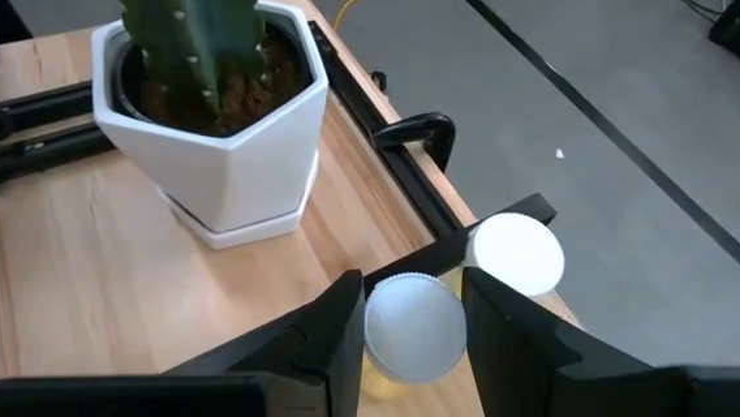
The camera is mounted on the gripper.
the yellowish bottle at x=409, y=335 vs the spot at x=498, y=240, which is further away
The spot at x=498, y=240 sits farther back.
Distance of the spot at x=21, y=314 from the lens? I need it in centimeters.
Maybe 30 cm.
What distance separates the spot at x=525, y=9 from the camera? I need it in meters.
Around 2.01 m.
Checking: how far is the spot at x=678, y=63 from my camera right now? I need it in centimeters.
About 188 cm.
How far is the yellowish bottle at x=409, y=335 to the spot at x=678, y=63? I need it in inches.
approx 93 in
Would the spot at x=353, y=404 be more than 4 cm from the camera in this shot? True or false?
true
